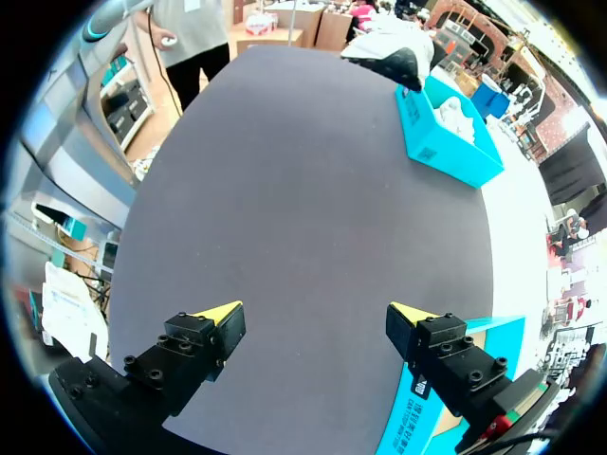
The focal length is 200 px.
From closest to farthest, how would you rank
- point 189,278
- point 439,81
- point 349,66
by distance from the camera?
point 189,278, point 439,81, point 349,66

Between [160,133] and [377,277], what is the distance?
199.2 cm

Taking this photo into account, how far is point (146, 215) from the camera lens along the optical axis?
0.311 metres

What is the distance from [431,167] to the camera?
473mm

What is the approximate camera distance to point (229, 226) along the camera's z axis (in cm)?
33.9

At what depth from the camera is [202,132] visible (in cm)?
39.1

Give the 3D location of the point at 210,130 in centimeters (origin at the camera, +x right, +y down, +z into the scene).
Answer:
(-26.4, -25.5, 39.6)

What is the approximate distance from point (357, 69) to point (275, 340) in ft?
3.024

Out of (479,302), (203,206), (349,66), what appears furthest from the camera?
(349,66)

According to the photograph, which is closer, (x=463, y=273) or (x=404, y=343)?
(x=404, y=343)

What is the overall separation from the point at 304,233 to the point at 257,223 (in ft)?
0.289

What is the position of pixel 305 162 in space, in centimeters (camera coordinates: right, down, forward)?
(-2.3, -14.9, 40.4)

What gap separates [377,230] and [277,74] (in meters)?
0.598

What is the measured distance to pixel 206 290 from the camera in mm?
299

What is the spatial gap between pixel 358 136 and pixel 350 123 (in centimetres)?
5.1

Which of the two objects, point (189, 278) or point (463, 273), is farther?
point (463, 273)

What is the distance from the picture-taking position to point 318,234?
362 mm

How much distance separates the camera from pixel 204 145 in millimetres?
381

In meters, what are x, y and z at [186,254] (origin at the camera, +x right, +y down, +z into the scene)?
(-0.239, 0.039, 0.309)

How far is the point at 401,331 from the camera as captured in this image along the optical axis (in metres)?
0.088

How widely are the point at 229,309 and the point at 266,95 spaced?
0.576 m

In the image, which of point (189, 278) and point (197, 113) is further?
point (197, 113)

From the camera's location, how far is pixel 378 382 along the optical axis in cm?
29.4
